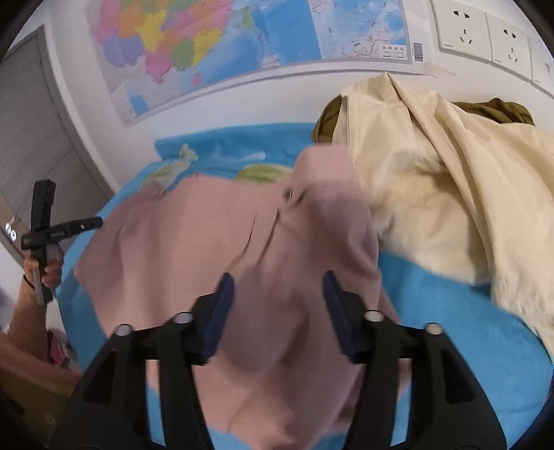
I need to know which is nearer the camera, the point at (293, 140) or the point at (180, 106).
the point at (293, 140)
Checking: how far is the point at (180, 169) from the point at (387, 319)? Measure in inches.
17.8 inches
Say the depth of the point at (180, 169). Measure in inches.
16.1 inches
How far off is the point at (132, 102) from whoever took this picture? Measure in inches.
17.8 inches
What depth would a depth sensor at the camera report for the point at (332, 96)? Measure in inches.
9.5 inches
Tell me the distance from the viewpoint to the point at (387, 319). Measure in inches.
2.7 inches
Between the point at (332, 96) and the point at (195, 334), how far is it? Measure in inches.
11.5 inches
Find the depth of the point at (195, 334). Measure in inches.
2.6 inches
